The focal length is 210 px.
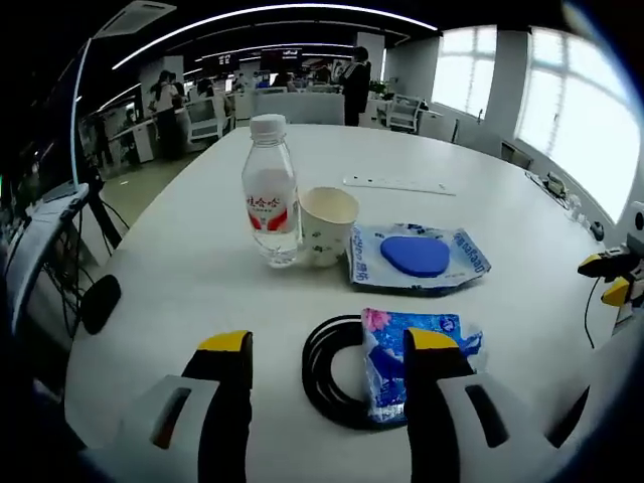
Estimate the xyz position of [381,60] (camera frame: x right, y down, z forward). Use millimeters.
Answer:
(1371, -4577, 3882)

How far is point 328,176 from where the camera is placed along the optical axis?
1.493ft

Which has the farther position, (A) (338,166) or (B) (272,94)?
(B) (272,94)

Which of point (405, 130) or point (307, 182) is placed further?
point (405, 130)

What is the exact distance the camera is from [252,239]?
29.4 cm

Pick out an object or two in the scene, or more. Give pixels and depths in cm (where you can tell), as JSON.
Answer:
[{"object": "square vent", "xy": [136, 15]}, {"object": "broad white table", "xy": [484, 202], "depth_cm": 44.6}]

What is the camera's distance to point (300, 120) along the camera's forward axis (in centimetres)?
92.6

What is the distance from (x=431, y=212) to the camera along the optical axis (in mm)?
379

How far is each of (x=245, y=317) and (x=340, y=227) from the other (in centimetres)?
14.0

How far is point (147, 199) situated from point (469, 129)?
3073 mm

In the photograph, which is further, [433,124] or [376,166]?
[433,124]

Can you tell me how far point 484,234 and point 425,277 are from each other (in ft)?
0.708

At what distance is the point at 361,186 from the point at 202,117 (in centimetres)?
253.0

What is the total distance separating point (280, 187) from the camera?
0.613 feet

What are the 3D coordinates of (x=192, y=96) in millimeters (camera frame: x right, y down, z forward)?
(-1736, -1837, 1835)

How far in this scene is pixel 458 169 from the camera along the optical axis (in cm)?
60.2

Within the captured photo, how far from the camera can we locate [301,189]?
40.6cm

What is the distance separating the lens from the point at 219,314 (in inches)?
8.02
